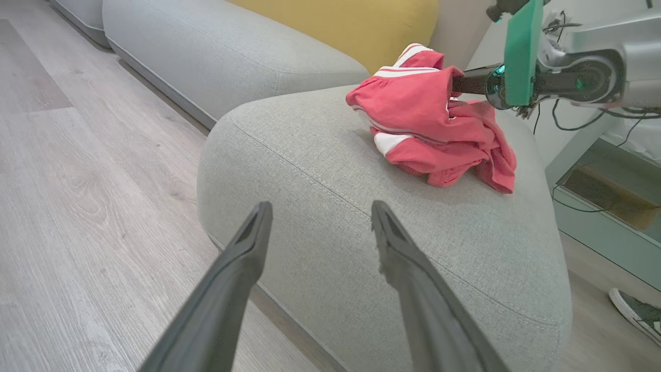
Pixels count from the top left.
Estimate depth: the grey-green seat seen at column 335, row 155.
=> 33.9 centimeters
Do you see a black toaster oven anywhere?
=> No
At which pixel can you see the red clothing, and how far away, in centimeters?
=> column 428, row 113, 28.5 centimeters
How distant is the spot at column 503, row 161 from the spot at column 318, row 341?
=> 36.0 centimeters
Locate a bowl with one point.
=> Not in the image
